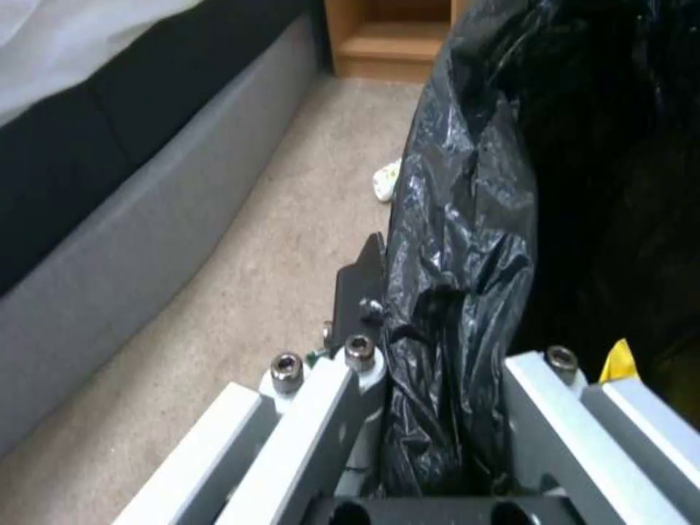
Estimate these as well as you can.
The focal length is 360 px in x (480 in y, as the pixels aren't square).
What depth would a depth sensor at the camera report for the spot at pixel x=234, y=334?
Close to 23.3in.
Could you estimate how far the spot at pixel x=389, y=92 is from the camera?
Its depth is about 39.5in.
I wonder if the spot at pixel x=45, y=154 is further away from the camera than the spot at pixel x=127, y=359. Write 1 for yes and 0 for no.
0
